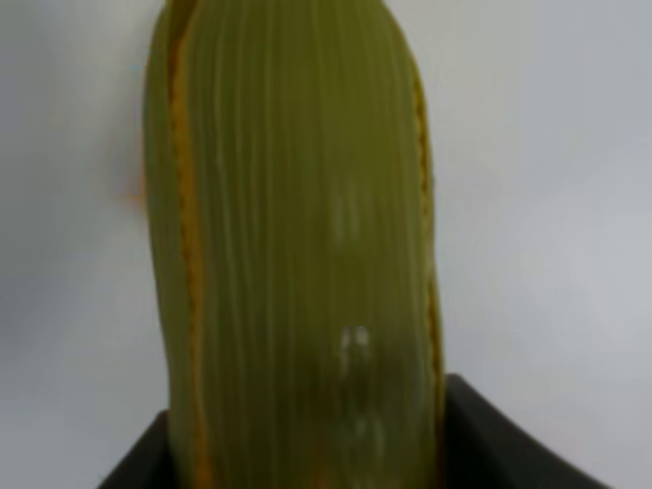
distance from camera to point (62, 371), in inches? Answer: 10 inches, roughly.
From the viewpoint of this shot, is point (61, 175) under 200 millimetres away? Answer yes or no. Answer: no
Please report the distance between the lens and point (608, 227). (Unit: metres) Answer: Estimated at 0.26 metres.
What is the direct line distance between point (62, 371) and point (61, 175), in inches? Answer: About 3 inches.
